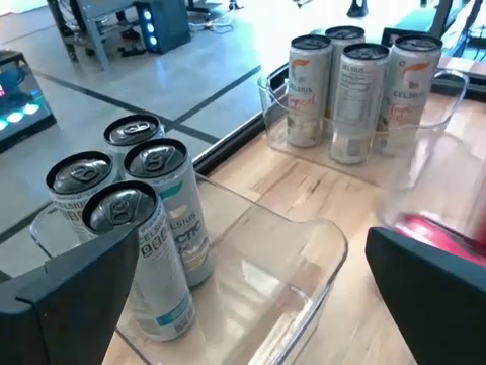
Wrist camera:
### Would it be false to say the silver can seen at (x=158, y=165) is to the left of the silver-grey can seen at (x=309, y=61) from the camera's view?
no

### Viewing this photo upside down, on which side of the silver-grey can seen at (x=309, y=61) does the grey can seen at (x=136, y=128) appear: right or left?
right

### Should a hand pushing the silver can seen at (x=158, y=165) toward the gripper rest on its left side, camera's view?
yes

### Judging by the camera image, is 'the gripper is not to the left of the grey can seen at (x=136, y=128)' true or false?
true

